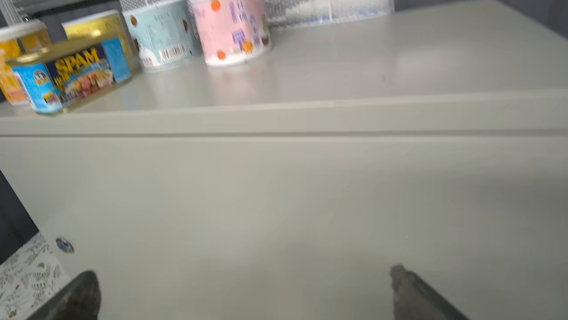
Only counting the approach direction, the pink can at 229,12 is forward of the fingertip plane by 8.9 inches.
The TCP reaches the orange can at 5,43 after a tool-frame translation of 9.5 inches to the left, 0.5 inches up and 9.5 inches forward.
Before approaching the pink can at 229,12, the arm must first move 0.5 inches to the left and 1.8 inches up.
